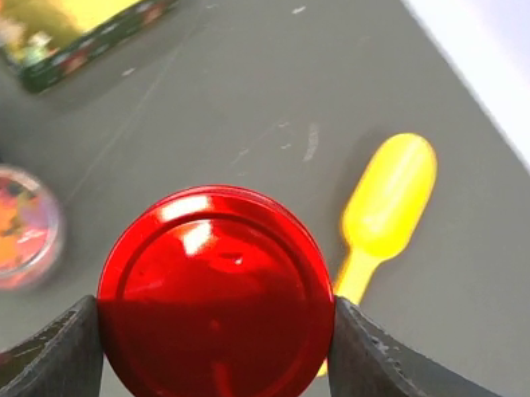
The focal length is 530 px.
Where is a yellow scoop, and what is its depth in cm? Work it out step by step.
Location: (391, 195)
Edge pixels: (349, 201), (412, 233)
Span in the image = √((412 − 349)² + (233 − 201)²) = 71 px
Physical span ≈ 6.3 cm
Depth = focal length × physical span / span in the image = 530 × 6.3 / 71 = 47.0 cm
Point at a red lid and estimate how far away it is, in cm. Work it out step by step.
Location: (215, 297)
Edge pixels: (132, 224), (300, 392)
Span in the image = √((300 − 132)² + (392 − 224)²) = 238 px
Physical span ≈ 6.2 cm
Depth = focal length × physical span / span in the image = 530 × 6.2 / 238 = 13.8 cm
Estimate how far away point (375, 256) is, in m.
0.45
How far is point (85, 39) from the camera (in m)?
0.40
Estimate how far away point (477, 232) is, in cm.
54.5
